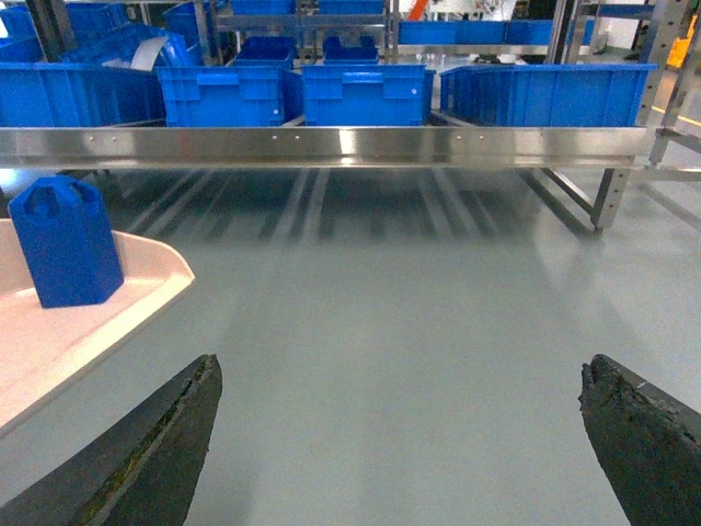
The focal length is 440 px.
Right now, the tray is 266 mm from the gripper tips.
